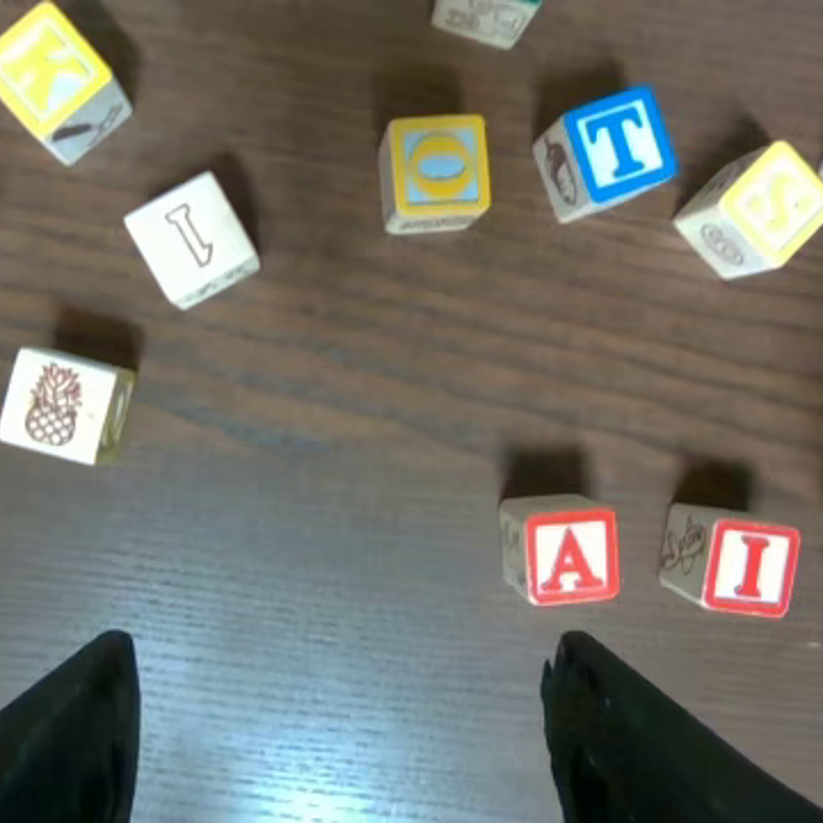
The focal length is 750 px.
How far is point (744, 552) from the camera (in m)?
0.240
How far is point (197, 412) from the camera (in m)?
0.256
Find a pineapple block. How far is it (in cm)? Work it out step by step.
Position in the image: (65, 410)
Opposite edges: (53, 456), (78, 358)
Span in the image = √((78 − 53)² + (456 − 358)²) = 101 px
Physical span ≈ 3.0 cm
Depth = focal length × physical span / span in the image = 750 × 3.0 / 101 = 22.3 cm
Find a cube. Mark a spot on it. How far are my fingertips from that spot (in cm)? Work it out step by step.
Where the fingertips would meet: at (329, 675), depth ≈ 9.5 cm
Cube: at (602, 152), depth ≈ 23.0 cm
Forward = object depth − fingertip depth = 23.0 − 9.5 = 13.5 cm
Right of the fingertips ≈ 8.3 cm
Down from the fingertips ≈ -11.4 cm
Distance = √(forward² + right² + down²) = √(13.5² + 8.3² + (-11.4)²) = 19.5 cm
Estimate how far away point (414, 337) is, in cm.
26.0
